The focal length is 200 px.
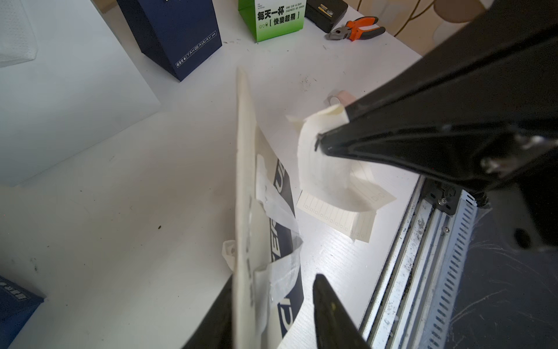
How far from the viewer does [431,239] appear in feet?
1.18

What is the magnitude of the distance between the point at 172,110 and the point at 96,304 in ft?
0.95

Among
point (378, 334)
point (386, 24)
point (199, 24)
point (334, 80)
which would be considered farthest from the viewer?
point (386, 24)

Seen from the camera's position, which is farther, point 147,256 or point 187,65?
point 187,65

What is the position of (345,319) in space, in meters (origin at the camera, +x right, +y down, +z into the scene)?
(0.023, 0.047, 0.067)

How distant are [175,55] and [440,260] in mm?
574

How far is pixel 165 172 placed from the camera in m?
0.32

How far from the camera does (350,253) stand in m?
0.33

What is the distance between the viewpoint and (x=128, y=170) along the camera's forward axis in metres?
0.31

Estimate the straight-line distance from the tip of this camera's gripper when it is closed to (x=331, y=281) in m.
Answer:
0.26

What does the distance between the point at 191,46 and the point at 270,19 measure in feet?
0.55

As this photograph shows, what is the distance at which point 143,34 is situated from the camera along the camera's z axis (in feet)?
1.04

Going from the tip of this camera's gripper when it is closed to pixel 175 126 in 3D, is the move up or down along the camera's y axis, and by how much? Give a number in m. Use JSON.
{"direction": "up", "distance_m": 0.129}

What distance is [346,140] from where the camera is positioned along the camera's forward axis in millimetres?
107

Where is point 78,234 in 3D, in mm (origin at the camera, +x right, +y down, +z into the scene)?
(-284, 81, 276)

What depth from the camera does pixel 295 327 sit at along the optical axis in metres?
0.28

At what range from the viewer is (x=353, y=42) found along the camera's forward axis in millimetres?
475

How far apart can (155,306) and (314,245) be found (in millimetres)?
244

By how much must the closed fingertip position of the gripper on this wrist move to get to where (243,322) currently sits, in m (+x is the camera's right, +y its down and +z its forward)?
(-0.011, -0.005, -0.032)

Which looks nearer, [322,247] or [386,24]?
[322,247]

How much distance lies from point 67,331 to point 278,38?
57.8cm

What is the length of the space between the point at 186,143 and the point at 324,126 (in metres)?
0.29

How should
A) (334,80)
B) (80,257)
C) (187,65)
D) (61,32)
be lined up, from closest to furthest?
(61,32), (80,257), (187,65), (334,80)

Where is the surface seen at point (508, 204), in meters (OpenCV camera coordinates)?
(0.100, 0.012, 0.085)

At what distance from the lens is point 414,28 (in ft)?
1.75

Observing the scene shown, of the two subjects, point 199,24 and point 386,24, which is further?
point 386,24

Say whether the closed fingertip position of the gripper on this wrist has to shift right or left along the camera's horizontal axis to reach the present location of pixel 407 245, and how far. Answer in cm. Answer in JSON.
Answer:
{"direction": "right", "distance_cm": 23.2}
